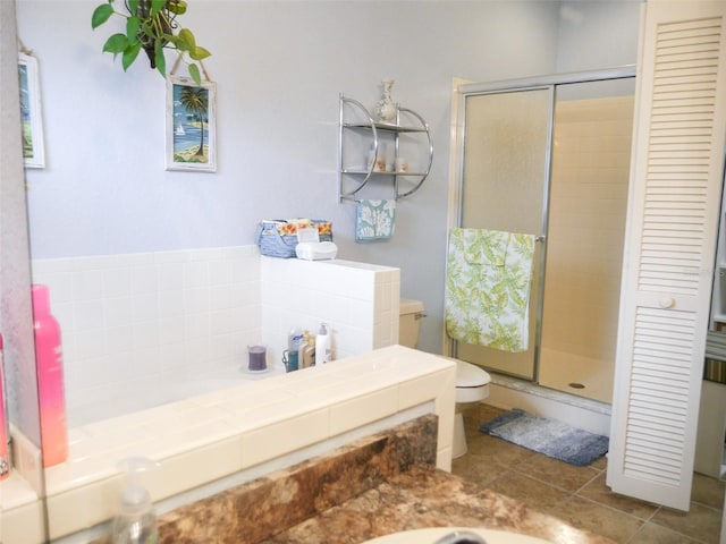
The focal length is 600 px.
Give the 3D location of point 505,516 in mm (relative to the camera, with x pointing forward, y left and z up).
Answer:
(950, -225, -387)

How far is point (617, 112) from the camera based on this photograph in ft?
12.4

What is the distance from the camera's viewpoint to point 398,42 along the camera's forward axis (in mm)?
3229

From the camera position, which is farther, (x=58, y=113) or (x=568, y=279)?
(x=568, y=279)

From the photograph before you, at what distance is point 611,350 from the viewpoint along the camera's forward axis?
12.9 feet

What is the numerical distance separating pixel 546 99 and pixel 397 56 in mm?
849

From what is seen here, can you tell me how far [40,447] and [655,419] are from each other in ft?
7.74

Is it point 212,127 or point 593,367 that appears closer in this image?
point 212,127

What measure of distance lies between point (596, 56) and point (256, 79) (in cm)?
265

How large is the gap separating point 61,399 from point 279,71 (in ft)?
7.35

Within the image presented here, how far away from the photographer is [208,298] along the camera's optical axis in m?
2.58

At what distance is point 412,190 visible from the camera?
3.40 metres

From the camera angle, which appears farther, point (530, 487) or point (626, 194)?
point (626, 194)

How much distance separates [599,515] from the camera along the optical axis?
8.04ft

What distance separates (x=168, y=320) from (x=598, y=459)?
2.11 m

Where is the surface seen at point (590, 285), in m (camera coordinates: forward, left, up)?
(4.00, -1.52, -0.09)

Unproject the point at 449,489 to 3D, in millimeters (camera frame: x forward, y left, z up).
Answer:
(1033, -149, -374)

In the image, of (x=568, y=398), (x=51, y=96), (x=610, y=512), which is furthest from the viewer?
(x=568, y=398)

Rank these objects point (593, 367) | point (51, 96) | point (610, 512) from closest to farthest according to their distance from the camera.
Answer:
1. point (51, 96)
2. point (610, 512)
3. point (593, 367)

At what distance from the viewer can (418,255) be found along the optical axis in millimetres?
3510

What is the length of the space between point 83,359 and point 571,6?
12.8 ft

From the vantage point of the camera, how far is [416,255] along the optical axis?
11.5 feet

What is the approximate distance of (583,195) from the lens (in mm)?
3977
